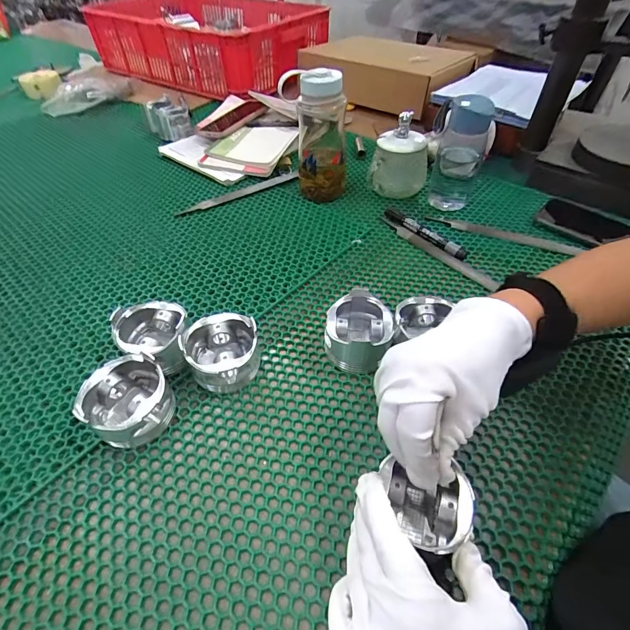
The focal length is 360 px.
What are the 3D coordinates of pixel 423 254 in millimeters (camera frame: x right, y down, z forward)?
(156, -88, 516)

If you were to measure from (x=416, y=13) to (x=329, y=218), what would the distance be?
163.6 centimetres

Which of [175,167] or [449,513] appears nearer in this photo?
[449,513]

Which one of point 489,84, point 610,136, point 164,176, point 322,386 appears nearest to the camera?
point 322,386

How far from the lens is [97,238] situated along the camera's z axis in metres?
0.540

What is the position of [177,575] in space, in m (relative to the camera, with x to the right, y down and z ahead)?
(-0.104, 0.196, 0.269)

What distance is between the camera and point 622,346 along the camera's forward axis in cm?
40.1

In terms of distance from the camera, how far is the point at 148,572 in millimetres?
270

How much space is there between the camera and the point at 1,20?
4.402ft

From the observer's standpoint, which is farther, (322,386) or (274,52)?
(274,52)

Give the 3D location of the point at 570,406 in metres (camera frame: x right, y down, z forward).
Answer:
(0.253, 0.091, 0.355)

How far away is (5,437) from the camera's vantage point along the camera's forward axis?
0.336 metres

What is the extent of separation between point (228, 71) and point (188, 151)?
27.8cm

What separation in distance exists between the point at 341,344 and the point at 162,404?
176 millimetres

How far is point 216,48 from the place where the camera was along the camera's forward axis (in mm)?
798

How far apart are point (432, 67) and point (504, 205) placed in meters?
0.387

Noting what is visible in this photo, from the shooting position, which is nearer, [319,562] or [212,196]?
[319,562]

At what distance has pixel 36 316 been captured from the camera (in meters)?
0.437

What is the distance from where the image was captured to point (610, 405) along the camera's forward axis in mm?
360

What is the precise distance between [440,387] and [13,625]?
340mm

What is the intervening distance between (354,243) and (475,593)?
1.364 ft

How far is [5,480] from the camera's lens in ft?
1.021

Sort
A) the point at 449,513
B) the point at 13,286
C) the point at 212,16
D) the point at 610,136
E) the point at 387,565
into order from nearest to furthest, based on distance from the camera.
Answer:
the point at 387,565 < the point at 449,513 < the point at 13,286 < the point at 610,136 < the point at 212,16
